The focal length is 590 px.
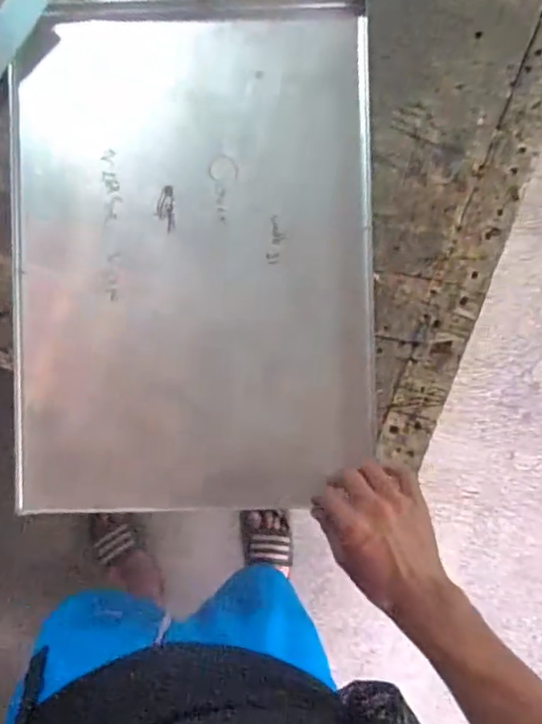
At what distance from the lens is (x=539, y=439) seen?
1405 mm

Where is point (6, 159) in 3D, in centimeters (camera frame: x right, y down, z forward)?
(-26.3, -19.5, 59.8)

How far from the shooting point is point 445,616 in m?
0.46

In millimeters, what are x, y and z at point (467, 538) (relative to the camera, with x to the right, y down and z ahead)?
(459, 422, 1384)

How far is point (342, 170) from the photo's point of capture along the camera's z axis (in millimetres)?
625

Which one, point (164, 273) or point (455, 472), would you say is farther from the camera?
point (455, 472)

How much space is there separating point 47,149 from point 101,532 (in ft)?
2.93

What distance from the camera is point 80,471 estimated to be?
55.7 centimetres

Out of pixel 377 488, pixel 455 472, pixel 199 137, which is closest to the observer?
pixel 377 488

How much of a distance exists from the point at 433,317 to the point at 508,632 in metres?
1.06

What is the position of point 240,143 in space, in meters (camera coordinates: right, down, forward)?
(-0.033, -0.209, 0.624)

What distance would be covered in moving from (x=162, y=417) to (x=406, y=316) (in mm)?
262

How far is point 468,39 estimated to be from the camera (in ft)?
2.18

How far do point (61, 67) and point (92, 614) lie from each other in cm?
59.3

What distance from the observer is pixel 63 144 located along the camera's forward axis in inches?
24.04

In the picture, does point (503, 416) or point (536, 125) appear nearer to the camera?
point (536, 125)

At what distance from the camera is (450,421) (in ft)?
4.70

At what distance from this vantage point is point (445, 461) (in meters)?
1.41

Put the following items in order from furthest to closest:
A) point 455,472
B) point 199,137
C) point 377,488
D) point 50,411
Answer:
point 455,472, point 199,137, point 50,411, point 377,488

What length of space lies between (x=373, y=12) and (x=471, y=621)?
579 millimetres

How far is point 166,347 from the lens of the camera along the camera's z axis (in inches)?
23.05

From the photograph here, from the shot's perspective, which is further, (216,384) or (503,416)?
(503,416)

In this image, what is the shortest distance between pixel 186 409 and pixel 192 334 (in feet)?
0.24
